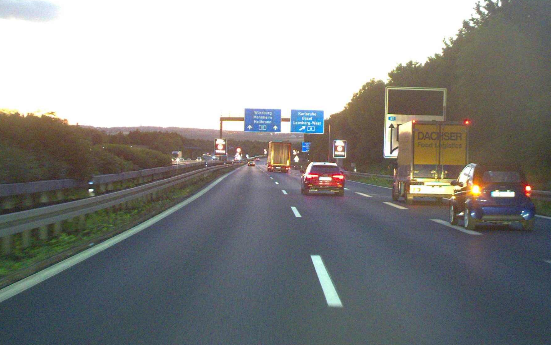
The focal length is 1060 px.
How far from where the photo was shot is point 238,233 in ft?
74.2

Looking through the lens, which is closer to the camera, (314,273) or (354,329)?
(354,329)

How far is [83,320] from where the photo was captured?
10454 millimetres

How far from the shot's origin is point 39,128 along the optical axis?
74.5 feet

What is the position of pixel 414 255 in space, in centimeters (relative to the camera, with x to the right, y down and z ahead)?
(230, 137, 1753)

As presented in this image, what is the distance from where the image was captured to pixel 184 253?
58.3 ft

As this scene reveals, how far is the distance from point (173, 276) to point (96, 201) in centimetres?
810

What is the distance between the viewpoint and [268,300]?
1183 cm

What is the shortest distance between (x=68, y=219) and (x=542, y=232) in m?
10.7

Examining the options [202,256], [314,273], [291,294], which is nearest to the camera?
[291,294]

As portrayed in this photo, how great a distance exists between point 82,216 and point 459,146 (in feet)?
63.2

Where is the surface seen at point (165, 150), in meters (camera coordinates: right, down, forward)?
(-4.44, -0.88, 42.93)

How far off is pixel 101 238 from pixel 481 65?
4791cm

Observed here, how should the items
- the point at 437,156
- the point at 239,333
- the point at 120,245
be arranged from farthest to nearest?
1. the point at 437,156
2. the point at 120,245
3. the point at 239,333

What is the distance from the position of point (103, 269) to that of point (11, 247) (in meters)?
3.33

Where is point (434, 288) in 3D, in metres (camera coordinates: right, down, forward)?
(1.97, 1.42, 13.17)

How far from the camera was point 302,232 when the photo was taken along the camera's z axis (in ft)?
77.1

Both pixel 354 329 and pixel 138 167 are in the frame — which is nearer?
pixel 354 329

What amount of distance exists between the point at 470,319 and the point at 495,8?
227 feet

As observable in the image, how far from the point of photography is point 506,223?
22.9 metres

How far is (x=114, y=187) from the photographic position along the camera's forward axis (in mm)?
26505

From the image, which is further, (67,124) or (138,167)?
(138,167)

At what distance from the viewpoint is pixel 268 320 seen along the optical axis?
33.8ft
